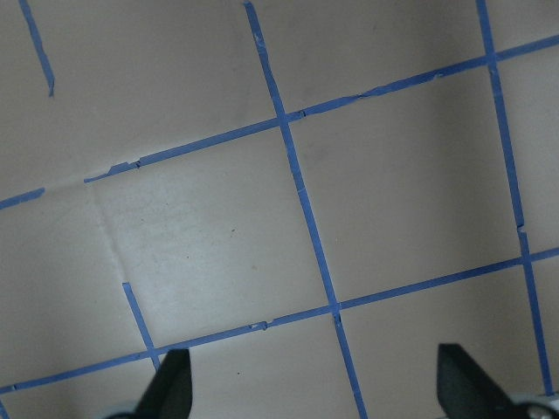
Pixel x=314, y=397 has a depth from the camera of 542 millimeters.
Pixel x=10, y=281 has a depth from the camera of 524 millimeters.
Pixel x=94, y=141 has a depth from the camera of 482 millimeters.
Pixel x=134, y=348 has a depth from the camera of 537 millimeters.
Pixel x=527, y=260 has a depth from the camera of 491 millimeters.
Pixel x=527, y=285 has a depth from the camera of 498 millimeters.
